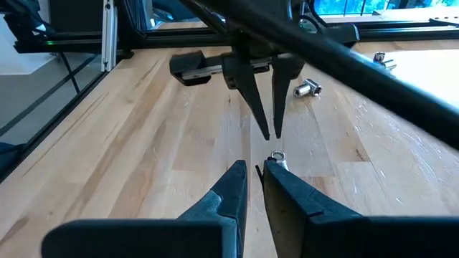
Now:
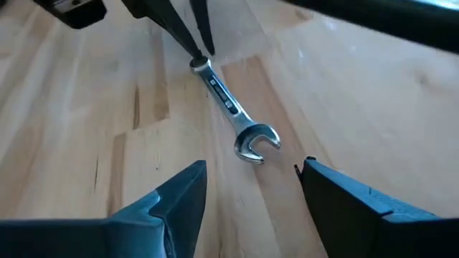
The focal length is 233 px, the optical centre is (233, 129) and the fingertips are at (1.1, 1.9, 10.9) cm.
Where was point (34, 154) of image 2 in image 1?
[144, 195]
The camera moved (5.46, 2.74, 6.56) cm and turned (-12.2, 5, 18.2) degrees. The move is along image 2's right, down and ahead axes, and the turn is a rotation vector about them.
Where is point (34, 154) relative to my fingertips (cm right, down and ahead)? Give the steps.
In image 1: (144, 195)
Lens distortion: small
With the camera's turn undone = (144, 195) rotated by (12.2, -5, -18.2) degrees = (143, 173)
Parallax in x = 143 - 34 = 109 px
Pixels from centre = 143 - 233 = -90 px
Depth = (focal length * move right - pixels from centre * move ahead) / parallax = (233 * 5.46 - (-90) * 6.56) / 109 = (1272.18 - (-590.4)) / 109 = 1862.58 / 109 = 17.1 cm
Right of the camera ≈ -14.9 cm
Down from the camera ≈ 1.8 cm
From the fingertips = (right, down, depth) - fingertips = (-14.9, 1.8, 17.1) - (1.1, 1.9, 10.9) = (-16.0, -0.1, 6.2) cm
Between the fingers? no
